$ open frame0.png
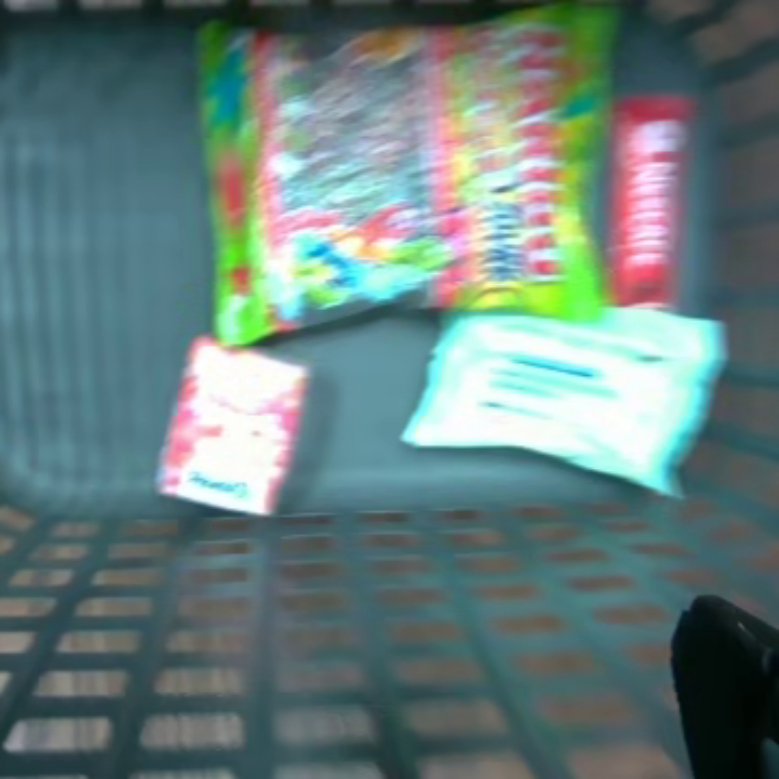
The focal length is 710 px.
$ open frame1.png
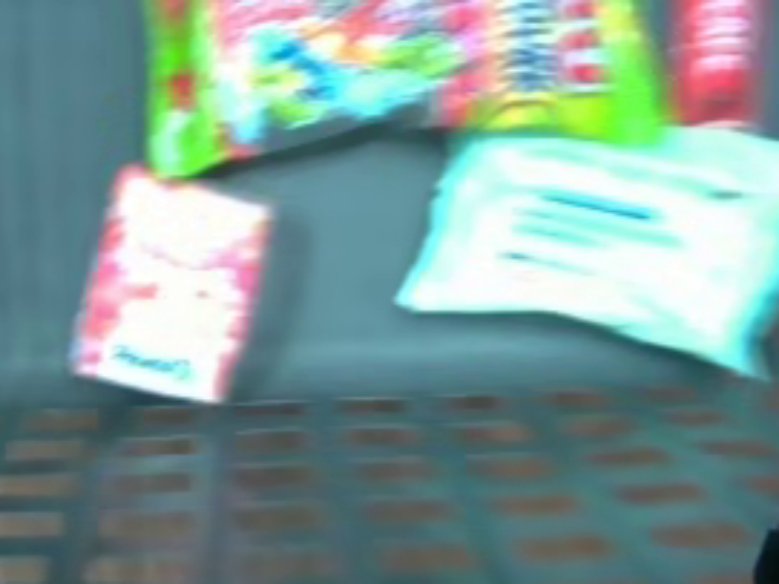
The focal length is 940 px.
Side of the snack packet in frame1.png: left.
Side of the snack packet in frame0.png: left.
